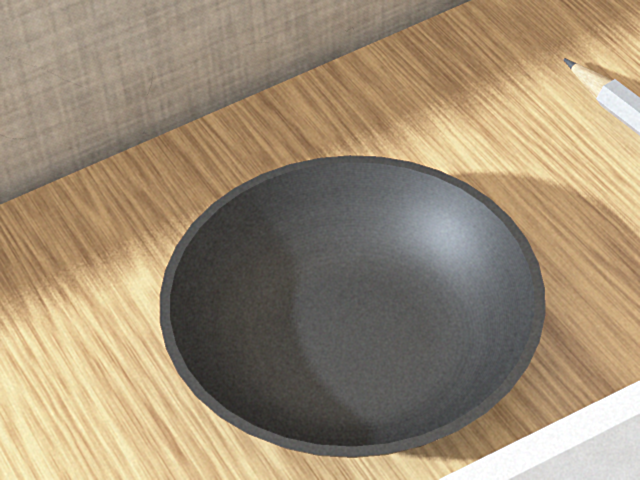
[request] Estimate how far from the lens point (108, 29) is.
[reply] 43.3 cm
[request] 60 cm — is the bowl at (352, 306) closer than that to the camera?
[reply] yes
[request] Please tell me the depth of point (535, 309) as seen from the camera.
[reply] 38.1 cm
[request] Has point (45, 328) got more than 20 cm of space between it and the camera?
[reply] yes
[request] Is point (586, 227) more in the foreground than point (407, 438)?
[reply] no
[request] Depth reading at point (391, 104)?
[reply] 47.3 cm
[request] Let me check the distance from the bowl at (352, 306) to point (407, 438).
[reply] 5.8 cm
[request] Point (535, 309) from point (418, 377), distance?
[reply] 3.9 cm
